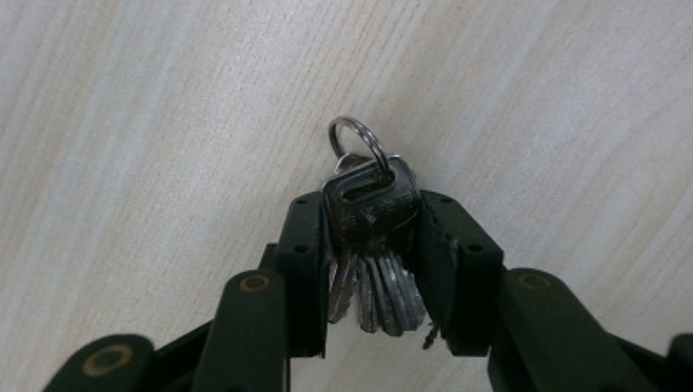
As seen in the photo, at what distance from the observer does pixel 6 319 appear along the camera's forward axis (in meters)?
0.116

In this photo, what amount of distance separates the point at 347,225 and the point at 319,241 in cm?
1.1

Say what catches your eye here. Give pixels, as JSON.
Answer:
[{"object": "ring", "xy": [357, 143]}]

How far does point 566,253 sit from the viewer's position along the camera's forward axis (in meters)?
0.112

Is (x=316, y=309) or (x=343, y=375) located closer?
(x=316, y=309)

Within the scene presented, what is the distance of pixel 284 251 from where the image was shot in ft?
0.226

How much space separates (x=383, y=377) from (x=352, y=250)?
0.056 meters

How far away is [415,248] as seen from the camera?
9.1cm

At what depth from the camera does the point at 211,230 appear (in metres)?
0.110

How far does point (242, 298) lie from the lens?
0.062 meters

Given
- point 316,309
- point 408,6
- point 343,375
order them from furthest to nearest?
point 343,375
point 408,6
point 316,309

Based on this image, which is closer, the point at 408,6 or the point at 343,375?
the point at 408,6

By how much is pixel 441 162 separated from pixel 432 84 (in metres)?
0.021

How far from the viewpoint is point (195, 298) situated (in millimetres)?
114

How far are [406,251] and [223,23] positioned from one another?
75mm

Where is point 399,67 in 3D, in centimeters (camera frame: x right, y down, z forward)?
(1.4, -3.4, 10.1)

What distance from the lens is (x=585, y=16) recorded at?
98mm

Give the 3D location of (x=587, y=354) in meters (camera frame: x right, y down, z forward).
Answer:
(0.033, 0.021, 0.051)
